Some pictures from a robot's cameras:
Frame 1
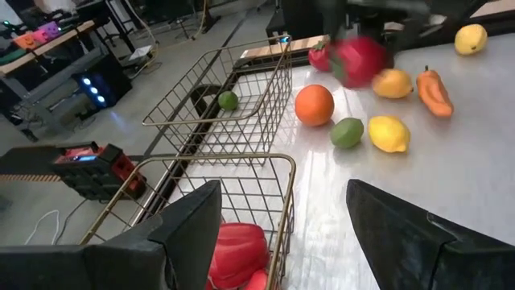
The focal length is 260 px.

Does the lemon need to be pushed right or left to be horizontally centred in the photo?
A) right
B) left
B
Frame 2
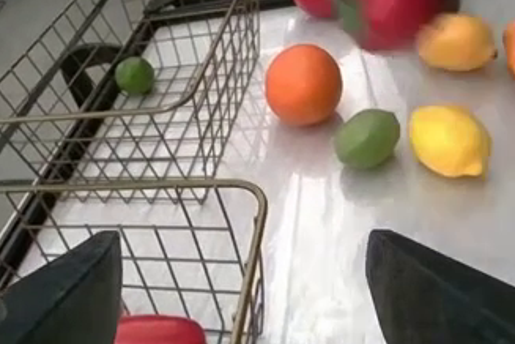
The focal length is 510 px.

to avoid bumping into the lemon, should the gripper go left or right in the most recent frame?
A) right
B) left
B
